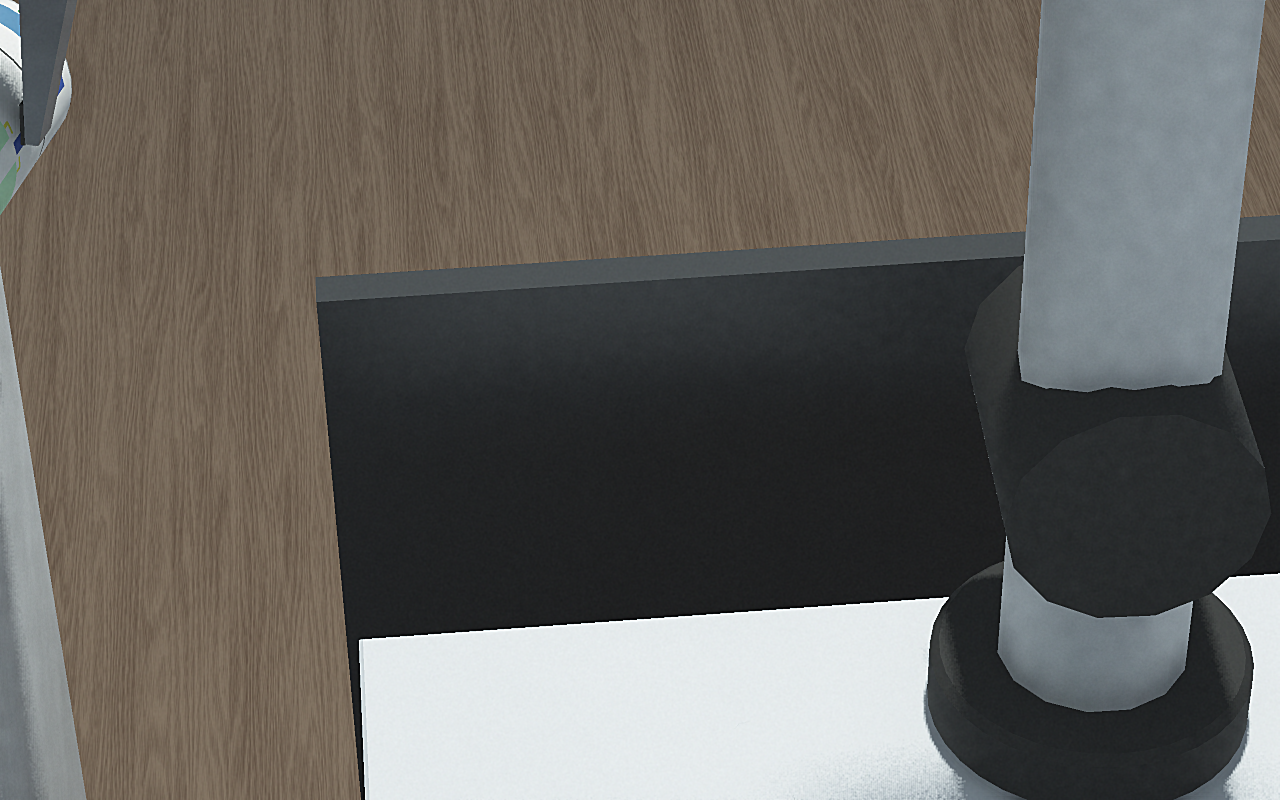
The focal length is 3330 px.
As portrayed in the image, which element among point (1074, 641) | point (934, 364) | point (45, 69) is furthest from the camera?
point (934, 364)

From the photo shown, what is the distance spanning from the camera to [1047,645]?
143.0cm

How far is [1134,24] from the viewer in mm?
1230

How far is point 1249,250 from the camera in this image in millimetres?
1603

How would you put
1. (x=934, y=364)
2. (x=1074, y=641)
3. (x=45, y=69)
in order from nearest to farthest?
(x=45, y=69), (x=1074, y=641), (x=934, y=364)

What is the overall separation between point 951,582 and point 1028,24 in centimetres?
170.4

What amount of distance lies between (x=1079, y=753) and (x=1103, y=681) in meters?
0.033

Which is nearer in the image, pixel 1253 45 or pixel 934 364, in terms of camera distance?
pixel 1253 45

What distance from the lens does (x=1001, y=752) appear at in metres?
1.439

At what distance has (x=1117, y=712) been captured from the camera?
144.3cm

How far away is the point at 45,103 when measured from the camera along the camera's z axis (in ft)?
4.089

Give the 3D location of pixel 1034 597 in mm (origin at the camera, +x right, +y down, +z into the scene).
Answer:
(169, 84, 1422)

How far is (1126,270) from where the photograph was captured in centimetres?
129.8

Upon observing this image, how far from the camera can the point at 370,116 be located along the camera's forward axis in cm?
322.2

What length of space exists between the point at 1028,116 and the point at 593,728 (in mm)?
1813

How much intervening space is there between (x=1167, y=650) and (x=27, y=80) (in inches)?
21.44

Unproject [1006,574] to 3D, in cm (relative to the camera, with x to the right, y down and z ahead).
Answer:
(15.9, 7.6, 144.1)

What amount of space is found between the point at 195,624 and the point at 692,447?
1.083m

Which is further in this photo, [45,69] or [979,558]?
[979,558]

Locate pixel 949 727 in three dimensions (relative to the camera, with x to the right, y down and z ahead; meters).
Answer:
(0.136, 0.144, 1.464)

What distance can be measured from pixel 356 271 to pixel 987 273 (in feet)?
4.881

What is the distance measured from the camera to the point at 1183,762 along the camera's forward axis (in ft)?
4.700
